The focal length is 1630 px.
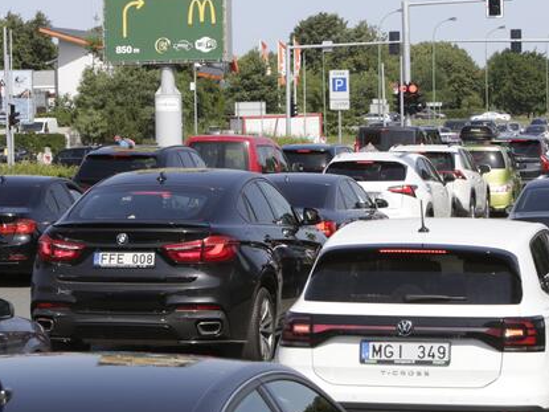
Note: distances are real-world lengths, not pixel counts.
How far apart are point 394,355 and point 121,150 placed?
19447 mm

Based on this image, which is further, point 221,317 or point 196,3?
point 196,3

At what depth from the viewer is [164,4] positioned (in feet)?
148

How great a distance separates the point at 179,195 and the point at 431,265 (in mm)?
5111

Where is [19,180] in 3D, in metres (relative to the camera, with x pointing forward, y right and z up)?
(22.58, -3.51, 0.34)

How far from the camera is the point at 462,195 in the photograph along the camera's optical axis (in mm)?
32030

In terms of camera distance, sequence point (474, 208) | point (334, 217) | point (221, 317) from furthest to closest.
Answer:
point (474, 208), point (334, 217), point (221, 317)

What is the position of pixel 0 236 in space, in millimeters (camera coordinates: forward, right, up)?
(21253, -3548, -396)

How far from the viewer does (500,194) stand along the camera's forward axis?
36.8 meters

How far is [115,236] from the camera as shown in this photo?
13.2 meters

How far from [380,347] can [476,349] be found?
0.54m

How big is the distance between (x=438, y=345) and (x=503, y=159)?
28798mm

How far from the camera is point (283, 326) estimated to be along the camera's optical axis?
9263 millimetres

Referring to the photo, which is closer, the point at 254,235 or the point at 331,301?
the point at 331,301

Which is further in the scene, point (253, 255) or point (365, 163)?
point (365, 163)

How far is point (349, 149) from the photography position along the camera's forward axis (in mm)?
35267

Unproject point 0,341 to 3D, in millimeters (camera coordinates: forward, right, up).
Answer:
(9569, -1599, -789)

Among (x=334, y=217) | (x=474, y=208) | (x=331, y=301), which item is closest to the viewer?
(x=331, y=301)

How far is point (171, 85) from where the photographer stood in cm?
4806

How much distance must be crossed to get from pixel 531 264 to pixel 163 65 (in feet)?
126

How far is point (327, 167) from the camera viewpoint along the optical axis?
27.0 meters

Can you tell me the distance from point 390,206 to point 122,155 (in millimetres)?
5132

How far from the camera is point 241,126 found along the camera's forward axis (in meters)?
69.2
